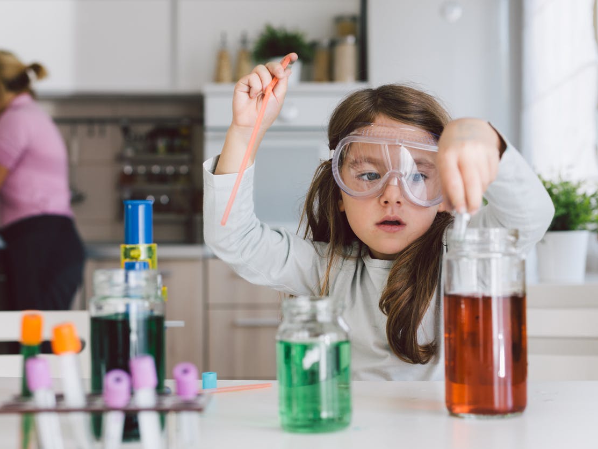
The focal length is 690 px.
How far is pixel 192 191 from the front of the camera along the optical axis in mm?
3557

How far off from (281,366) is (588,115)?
212 cm

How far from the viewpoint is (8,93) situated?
2.73 m

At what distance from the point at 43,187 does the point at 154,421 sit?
7.69 ft

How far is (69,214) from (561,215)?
1820 millimetres

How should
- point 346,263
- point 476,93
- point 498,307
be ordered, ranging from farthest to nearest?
1. point 476,93
2. point 346,263
3. point 498,307

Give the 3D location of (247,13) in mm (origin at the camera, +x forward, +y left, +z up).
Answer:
(3288, 242, 1003)

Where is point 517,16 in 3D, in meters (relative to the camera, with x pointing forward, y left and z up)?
(3.12, -0.99, 0.94)

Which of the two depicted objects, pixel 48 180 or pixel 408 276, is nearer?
pixel 408 276

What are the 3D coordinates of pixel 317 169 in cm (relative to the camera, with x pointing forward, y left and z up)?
(131, -4, 10)

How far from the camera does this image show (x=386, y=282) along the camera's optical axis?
114 centimetres

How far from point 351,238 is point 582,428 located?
0.71 meters

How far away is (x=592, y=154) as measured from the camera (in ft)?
7.70

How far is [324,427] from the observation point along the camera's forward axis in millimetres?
564

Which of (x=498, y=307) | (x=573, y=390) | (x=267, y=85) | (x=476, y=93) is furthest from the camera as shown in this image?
(x=476, y=93)

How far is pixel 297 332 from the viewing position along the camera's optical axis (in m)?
0.56

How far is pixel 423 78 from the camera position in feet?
10.0

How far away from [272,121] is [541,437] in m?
0.60

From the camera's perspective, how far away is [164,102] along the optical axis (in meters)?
3.60

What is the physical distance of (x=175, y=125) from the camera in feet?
11.7

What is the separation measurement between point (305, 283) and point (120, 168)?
8.52 feet

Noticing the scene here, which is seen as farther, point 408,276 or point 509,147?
point 408,276

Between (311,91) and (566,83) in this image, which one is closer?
(566,83)
